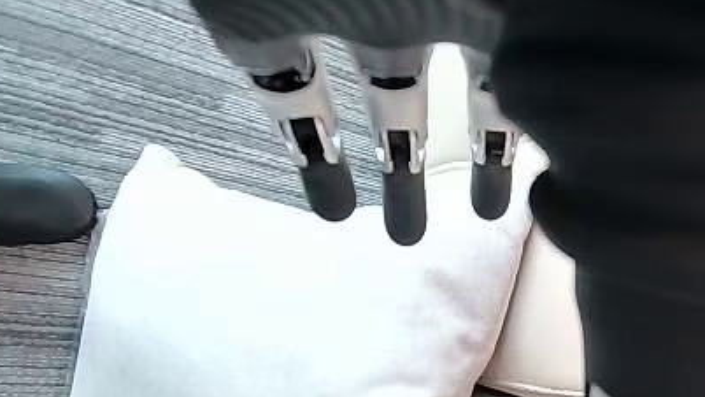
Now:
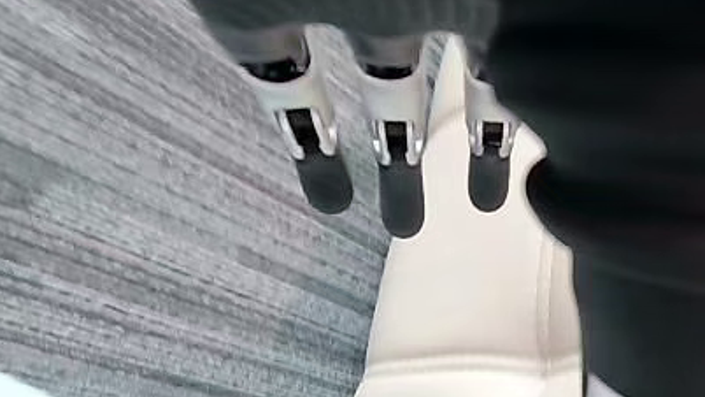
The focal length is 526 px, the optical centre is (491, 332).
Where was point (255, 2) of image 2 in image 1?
on the gripper
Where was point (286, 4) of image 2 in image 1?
on the gripper
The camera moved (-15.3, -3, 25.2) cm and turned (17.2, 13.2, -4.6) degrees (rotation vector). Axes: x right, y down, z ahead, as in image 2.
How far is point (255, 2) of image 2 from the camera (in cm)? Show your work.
Same point in image 1: it moves with the camera, so can't triangulate
Depth by eye ≈ 6.7 cm
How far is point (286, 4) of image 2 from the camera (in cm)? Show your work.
Same point in image 1: it moves with the camera, so can't triangulate
Depth by eye ≈ 6.6 cm
